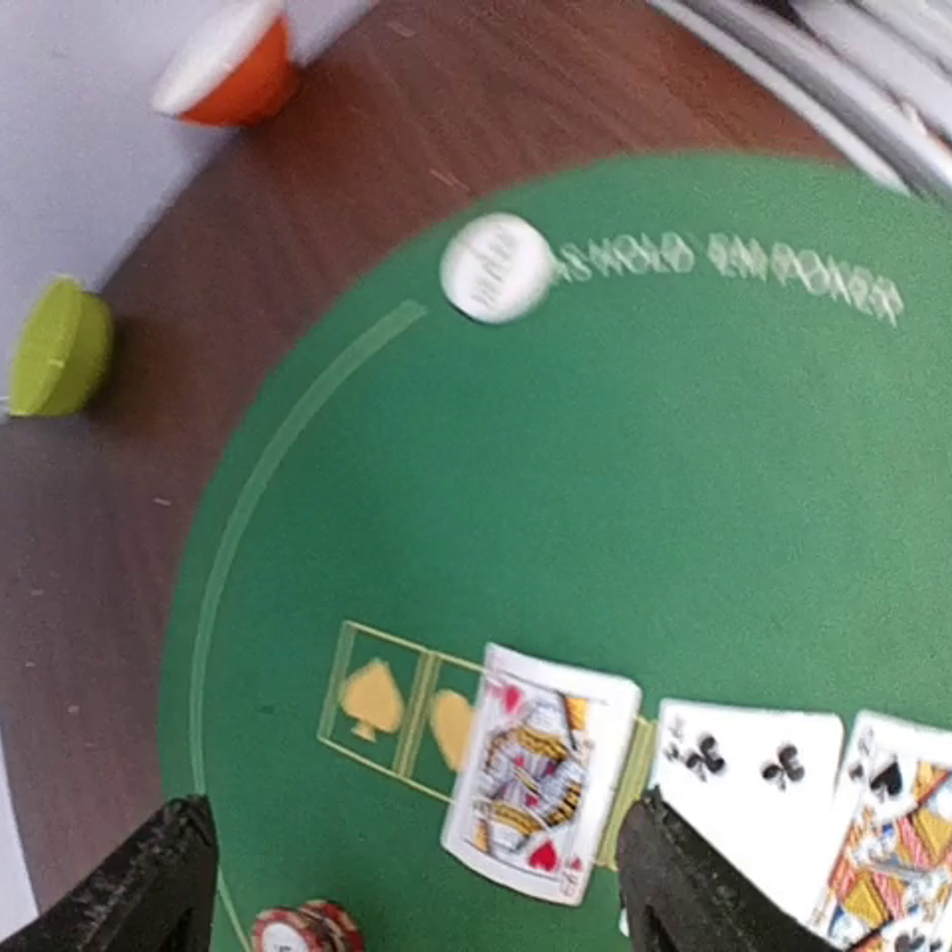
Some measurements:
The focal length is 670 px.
Question: If the next step is grabbing the card at [552, 732], which way, left or right in the camera image, should the gripper head?
Answer: Right

Question: With col = 1 - int(2 * x / width), which index would the yellow-green bowl at [84, 318] get, column 0 or column 1?
Answer: Column 1

